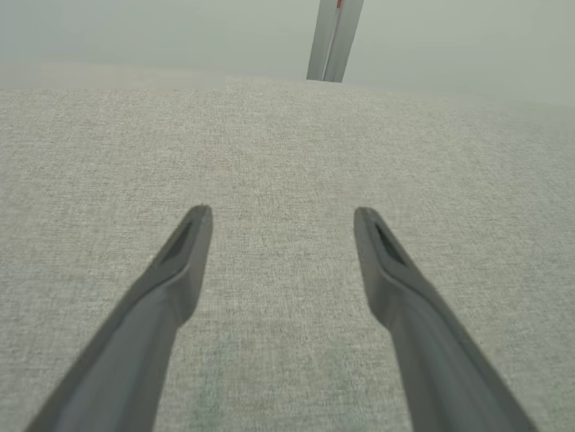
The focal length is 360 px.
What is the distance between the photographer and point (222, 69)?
26.01 inches

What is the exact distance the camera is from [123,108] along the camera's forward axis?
0.888 feet

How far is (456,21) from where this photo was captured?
0.657 meters

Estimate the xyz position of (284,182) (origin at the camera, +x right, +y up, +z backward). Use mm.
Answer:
(-1, 22, -229)

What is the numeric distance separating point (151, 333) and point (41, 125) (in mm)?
243

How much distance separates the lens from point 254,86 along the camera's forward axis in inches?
13.50

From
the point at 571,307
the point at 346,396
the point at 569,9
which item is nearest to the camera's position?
the point at 346,396

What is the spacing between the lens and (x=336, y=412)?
0.141 metres

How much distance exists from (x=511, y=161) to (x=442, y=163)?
7.3cm

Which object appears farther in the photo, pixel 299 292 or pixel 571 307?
pixel 571 307

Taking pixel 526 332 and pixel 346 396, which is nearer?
pixel 346 396

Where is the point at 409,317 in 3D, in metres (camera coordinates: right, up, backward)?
(0.025, -0.021, -0.074)

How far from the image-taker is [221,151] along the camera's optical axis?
9.60 inches

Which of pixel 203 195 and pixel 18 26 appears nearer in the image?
pixel 203 195

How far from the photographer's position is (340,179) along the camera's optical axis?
24.0 cm

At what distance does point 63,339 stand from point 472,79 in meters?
0.850

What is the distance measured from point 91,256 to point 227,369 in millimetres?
87

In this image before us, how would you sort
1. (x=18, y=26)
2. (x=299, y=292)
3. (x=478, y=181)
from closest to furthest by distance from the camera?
(x=299, y=292) < (x=478, y=181) < (x=18, y=26)

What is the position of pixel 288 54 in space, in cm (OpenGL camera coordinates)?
(0.3, 31.0, -65.9)

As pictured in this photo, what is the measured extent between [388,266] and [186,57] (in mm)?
669

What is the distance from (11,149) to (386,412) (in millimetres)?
262

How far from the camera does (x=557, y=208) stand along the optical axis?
25.5cm

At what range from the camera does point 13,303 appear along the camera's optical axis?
14.7 cm
